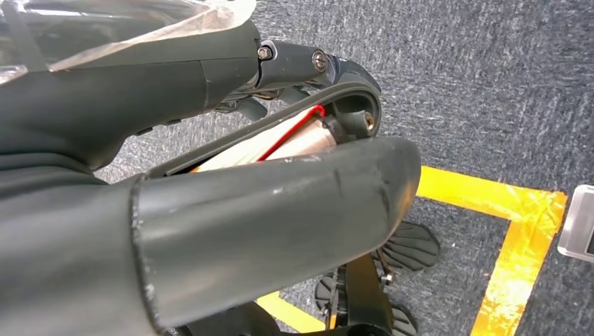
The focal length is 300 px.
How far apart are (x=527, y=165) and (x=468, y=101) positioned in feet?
0.47

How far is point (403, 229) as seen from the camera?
604mm

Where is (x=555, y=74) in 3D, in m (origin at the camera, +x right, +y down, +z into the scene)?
(0.408, -0.144, 0.473)

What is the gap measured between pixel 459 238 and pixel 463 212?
0.05 m

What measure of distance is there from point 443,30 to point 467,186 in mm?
287

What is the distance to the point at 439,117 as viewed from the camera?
22.11 inches

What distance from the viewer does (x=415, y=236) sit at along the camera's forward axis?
593mm

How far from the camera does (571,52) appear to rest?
463 mm

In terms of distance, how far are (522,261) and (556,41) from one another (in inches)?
14.37

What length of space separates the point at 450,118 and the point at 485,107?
0.188 ft

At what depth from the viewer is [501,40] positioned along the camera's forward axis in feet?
1.65

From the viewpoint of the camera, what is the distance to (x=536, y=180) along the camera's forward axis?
49.9 cm

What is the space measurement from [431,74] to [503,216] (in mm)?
284

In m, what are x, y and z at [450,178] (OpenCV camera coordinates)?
(0.284, 0.025, 0.561)

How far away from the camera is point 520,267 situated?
52.1 cm

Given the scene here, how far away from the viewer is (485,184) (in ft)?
1.75

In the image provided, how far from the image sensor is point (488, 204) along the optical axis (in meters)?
0.53

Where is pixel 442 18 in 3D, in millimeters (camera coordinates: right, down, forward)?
(262, -266, 541)
